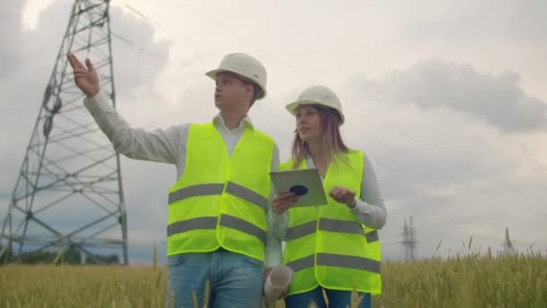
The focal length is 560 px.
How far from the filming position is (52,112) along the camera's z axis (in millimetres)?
16859

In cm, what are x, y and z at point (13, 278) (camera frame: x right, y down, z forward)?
(-385, 184, 832)

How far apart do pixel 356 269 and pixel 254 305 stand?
0.75 metres

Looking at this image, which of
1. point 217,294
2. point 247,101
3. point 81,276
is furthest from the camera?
point 81,276

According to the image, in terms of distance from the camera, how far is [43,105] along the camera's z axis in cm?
1686

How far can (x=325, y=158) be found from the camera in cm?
375

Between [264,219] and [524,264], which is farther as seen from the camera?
[524,264]

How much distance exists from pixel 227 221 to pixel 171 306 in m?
1.33

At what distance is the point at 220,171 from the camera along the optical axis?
3.22 m

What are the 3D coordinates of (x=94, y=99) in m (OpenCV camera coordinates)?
(-0.95, -0.29, 2.98)

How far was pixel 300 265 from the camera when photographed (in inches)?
136

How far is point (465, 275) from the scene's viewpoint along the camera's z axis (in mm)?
4562

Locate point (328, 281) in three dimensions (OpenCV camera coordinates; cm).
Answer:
(33, 75, 333)

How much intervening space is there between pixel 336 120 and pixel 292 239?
851 millimetres

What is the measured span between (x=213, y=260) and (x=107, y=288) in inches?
105

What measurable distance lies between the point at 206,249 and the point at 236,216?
25cm

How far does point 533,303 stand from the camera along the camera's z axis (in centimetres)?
300

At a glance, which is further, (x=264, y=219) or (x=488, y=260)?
(x=488, y=260)

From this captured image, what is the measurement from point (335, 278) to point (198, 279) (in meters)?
0.84

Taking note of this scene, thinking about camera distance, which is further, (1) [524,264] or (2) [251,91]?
(1) [524,264]

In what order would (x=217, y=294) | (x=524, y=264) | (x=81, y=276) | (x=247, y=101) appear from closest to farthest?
(x=217, y=294) < (x=247, y=101) < (x=524, y=264) < (x=81, y=276)

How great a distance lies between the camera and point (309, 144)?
150 inches

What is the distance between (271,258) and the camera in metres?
3.32
